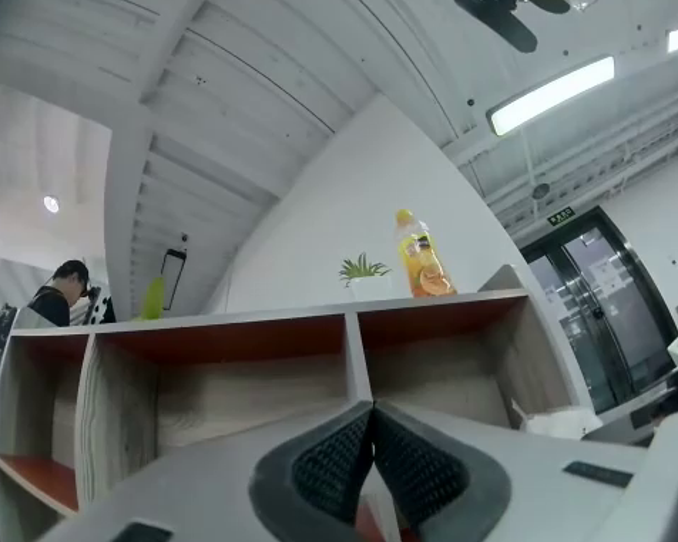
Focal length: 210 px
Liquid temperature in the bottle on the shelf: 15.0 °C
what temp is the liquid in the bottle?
15.0 °C

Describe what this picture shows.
A gripper points at a shelf unit with a potted plant and a bottle on top, in a white-ceilinged room with a person at the left and glass doors at the right.

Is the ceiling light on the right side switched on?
Yes, the long light on the right is lit.

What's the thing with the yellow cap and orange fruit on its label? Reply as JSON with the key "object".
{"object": "drink bottle"}

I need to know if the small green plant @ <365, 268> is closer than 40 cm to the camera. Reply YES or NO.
YES

